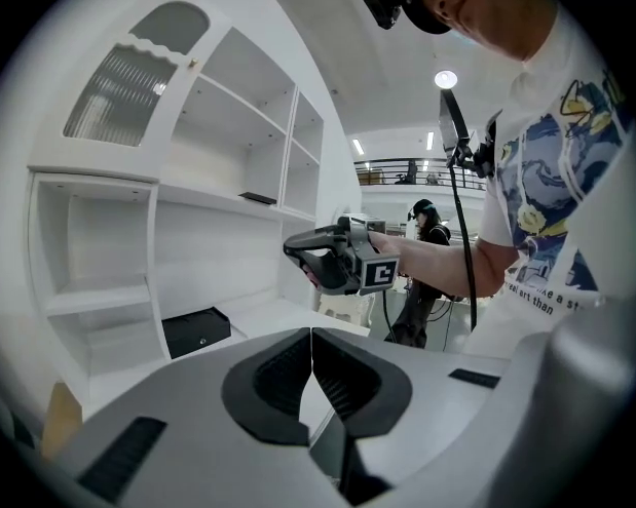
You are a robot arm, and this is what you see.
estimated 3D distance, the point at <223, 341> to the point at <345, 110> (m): 5.487
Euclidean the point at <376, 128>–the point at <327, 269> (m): 5.255
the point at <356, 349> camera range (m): 0.075
